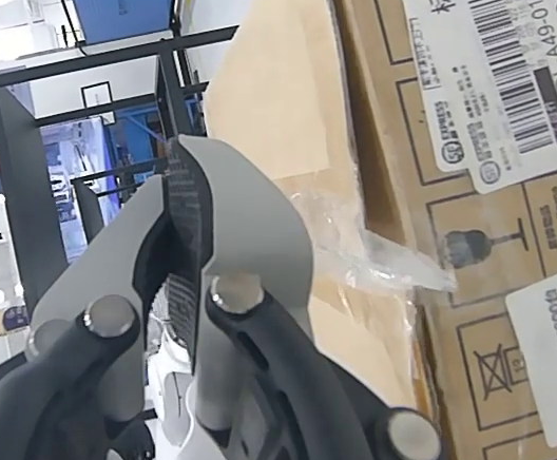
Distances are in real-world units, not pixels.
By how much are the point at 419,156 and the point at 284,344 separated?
0.323ft

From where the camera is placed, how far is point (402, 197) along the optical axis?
161mm

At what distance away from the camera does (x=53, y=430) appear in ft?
0.23

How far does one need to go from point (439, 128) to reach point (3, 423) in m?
0.14

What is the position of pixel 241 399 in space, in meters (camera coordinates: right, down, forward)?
(-0.007, 0.028, 0.089)

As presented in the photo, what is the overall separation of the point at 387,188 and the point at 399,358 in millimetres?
55

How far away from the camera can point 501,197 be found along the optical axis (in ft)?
0.55

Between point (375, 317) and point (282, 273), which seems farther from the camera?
point (375, 317)

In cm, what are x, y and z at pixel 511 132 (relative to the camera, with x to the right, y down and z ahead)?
(7.1, -2.9, 16.8)

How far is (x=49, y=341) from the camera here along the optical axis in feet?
0.27

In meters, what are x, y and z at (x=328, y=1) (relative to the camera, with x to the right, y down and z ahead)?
(0.016, -0.070, 0.156)

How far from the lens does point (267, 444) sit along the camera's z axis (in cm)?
8.1

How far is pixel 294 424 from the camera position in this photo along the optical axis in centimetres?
7.3

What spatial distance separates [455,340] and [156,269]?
103 mm

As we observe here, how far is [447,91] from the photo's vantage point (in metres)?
0.16

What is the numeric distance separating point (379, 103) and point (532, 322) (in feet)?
0.27

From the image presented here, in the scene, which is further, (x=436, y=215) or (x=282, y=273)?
(x=436, y=215)

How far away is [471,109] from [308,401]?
0.12m

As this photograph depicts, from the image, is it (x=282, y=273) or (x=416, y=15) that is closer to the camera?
(x=282, y=273)

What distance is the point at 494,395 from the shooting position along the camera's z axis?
0.566 ft

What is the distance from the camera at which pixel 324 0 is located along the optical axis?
15.7 cm
